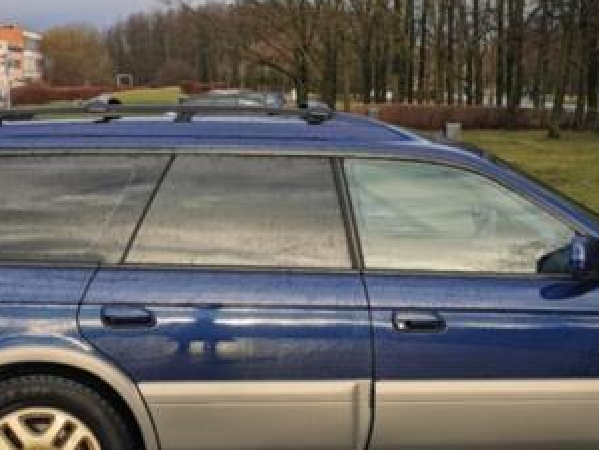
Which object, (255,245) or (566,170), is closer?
(255,245)

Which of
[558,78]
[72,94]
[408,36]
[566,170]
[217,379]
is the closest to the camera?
[217,379]

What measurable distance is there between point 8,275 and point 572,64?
44.0m

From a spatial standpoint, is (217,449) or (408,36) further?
(408,36)

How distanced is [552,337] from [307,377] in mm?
911

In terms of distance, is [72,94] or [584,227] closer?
[584,227]

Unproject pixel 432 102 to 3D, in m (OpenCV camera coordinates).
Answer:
(6.00, -5.50, 51.02)

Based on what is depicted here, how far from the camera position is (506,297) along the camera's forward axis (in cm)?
416

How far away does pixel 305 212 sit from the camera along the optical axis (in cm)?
432

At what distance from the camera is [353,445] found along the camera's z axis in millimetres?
4158

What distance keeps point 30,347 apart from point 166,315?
49 centimetres

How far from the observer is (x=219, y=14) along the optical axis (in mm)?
48648

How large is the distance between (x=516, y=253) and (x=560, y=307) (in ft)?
0.88

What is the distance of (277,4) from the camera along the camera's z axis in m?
46.2

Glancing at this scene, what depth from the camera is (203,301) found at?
4.12m

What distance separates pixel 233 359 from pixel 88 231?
2.45 ft

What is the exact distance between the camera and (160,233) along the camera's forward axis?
4.28m

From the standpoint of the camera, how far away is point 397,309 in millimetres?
4121

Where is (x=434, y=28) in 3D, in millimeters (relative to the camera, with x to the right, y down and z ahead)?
(6092, -8812, 51102)

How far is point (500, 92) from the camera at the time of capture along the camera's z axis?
50.3 meters

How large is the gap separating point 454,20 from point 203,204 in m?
47.2

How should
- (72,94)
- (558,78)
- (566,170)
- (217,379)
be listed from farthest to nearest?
1. (72,94)
2. (558,78)
3. (566,170)
4. (217,379)

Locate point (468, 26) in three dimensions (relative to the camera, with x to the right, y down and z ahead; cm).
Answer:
(741, -866, 4967)
